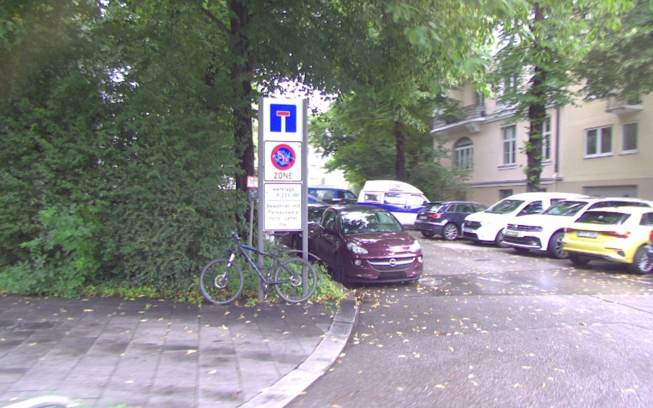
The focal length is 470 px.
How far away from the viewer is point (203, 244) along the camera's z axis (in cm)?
792

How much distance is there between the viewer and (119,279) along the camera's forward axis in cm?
723

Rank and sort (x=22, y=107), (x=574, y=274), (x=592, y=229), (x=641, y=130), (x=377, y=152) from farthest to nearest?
(x=377, y=152) > (x=641, y=130) > (x=592, y=229) > (x=574, y=274) > (x=22, y=107)

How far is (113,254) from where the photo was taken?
280 inches

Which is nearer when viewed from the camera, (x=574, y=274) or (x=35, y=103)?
(x=35, y=103)

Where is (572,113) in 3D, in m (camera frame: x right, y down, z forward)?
(12.68, -4.50, 25.07)

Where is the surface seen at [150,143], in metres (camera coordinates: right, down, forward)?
(-2.67, -0.87, 6.96)

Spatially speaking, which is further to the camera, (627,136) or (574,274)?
(627,136)

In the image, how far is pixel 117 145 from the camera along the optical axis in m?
7.62

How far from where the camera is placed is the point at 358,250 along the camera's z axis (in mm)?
8967

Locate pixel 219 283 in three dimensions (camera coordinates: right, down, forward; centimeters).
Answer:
(-166, 119, 713)

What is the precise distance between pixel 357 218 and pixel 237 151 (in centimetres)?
372

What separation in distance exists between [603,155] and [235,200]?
69.4 ft

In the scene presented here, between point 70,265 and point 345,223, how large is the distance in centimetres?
598

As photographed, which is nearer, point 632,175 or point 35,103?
point 35,103

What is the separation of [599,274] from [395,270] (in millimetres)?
4514

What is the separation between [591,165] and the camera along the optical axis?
78.7 feet

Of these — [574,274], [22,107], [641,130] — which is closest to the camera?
[22,107]

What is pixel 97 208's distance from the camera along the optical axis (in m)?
6.96

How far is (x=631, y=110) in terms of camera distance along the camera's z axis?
2207cm

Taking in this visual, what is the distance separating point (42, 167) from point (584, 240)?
1110 centimetres

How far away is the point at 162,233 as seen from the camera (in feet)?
22.7

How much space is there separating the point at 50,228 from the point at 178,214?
2.17 metres
